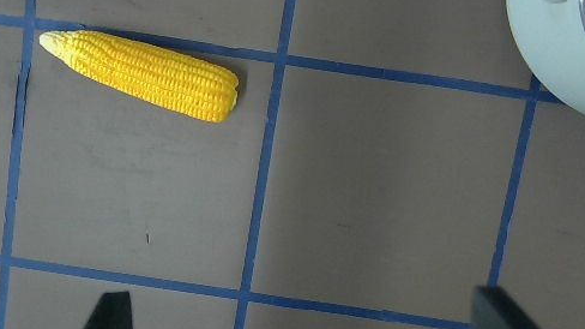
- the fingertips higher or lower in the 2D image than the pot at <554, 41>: lower
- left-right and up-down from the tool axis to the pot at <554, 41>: 8.7 inches to the right, 3.0 inches up
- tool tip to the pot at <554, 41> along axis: 10.9 inches
